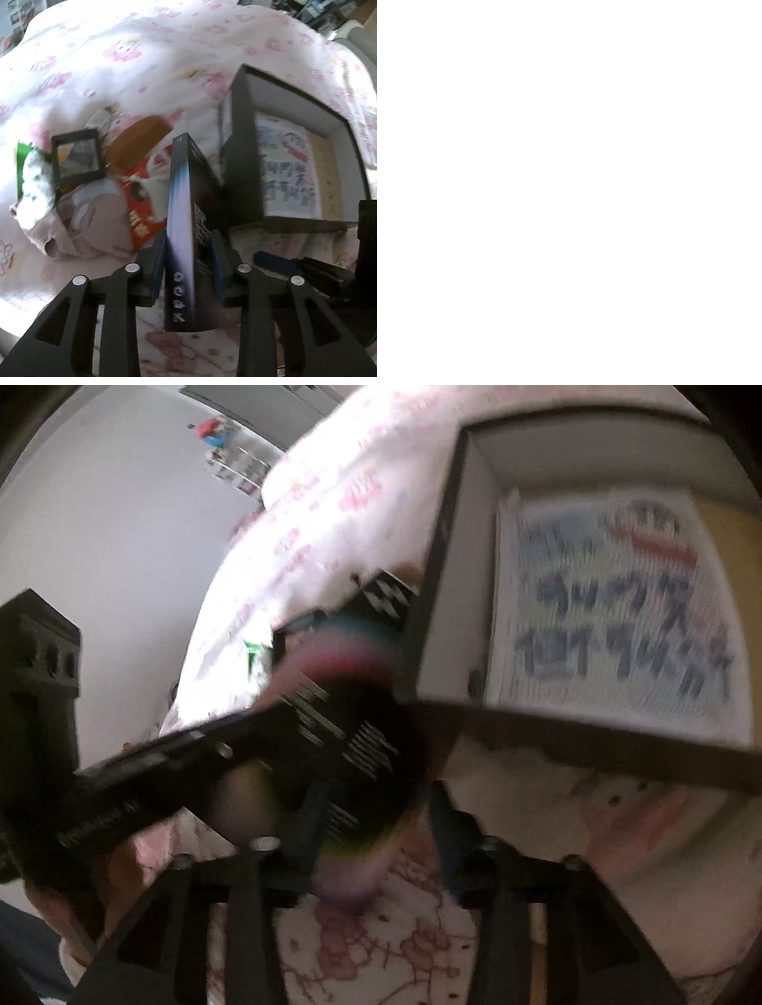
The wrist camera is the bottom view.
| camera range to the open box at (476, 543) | 17.6cm. |
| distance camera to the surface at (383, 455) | 39.8cm. |
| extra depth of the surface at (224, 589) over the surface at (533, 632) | 44.5cm. |
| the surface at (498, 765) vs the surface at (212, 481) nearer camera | The surface at (498, 765). |
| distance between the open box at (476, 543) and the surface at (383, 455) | 42.2cm. |
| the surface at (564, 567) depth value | 15.2cm. |
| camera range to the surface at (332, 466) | 54.7cm. |
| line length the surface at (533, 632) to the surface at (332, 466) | 71.1cm. |
